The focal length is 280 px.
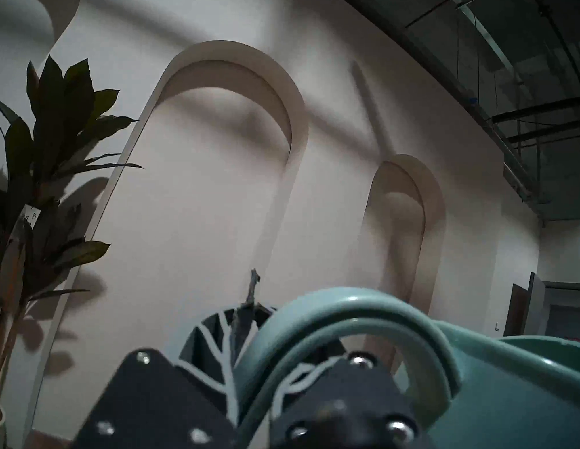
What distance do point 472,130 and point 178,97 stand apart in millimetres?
2520

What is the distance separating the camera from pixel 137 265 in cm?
125.4

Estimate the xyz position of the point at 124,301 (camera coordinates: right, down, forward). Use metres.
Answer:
(-0.778, 0.368, 1.212)

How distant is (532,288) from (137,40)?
14.699 feet

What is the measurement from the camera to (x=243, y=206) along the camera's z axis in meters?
1.542

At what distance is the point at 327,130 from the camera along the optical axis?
63.72 inches

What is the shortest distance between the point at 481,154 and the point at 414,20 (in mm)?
1852

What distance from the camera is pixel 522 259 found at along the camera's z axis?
346.7 cm

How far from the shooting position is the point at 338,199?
5.332 ft

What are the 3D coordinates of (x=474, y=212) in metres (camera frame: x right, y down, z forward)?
(1.592, -0.100, 2.365)

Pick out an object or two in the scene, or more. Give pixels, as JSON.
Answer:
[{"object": "handle", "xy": [354, 324]}]

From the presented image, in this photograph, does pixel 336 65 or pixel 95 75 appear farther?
pixel 336 65

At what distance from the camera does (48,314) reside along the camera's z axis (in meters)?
0.929

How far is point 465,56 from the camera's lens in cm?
345.1

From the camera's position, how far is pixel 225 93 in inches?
60.19

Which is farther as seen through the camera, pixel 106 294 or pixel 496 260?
pixel 496 260

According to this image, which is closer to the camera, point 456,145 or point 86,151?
point 86,151

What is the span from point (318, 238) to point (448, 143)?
1.516 m
